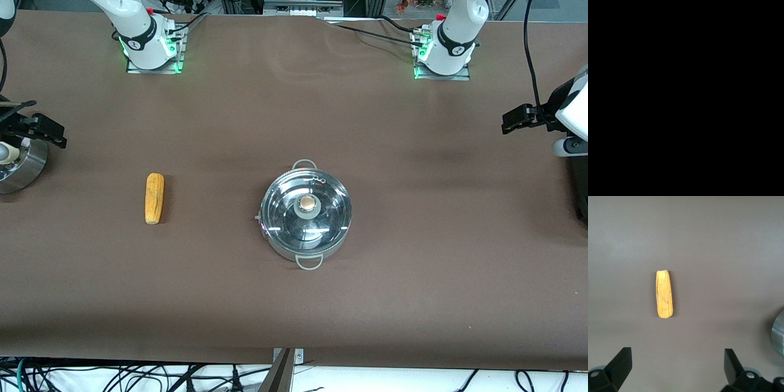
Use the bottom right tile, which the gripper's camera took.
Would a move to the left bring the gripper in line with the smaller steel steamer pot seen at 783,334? no
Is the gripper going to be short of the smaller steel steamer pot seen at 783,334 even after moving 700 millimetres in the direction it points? no
